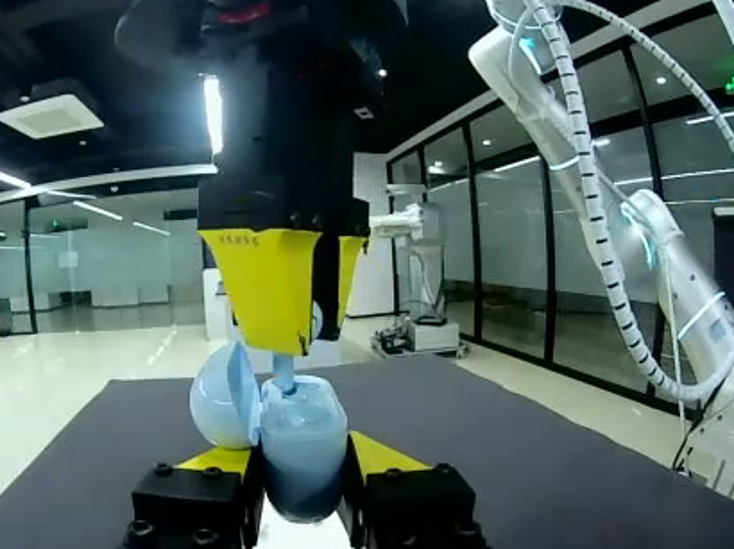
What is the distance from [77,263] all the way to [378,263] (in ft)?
13.476

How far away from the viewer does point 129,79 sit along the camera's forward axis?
2467 millimetres

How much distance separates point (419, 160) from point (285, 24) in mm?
4703

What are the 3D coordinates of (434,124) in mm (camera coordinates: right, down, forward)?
(809, -1727, 4076)

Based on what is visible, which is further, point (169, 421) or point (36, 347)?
point (36, 347)

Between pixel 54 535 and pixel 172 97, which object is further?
pixel 172 97

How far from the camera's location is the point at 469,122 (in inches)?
141.48

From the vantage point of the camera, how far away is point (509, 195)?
3295mm

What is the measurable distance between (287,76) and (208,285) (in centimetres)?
426.3

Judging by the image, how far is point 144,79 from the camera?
2542 millimetres

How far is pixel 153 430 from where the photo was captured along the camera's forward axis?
0.426 meters

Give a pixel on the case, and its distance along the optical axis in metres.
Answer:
[303,458], 0.095 metres

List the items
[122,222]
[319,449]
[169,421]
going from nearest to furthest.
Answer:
[319,449] → [169,421] → [122,222]

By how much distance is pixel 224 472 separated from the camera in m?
0.078

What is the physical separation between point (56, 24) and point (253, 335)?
9.810 ft

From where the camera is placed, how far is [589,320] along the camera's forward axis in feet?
8.289

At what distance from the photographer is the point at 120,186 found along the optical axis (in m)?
4.310

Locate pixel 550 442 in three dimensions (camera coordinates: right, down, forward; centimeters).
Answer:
(22.2, 19.1, 37.4)
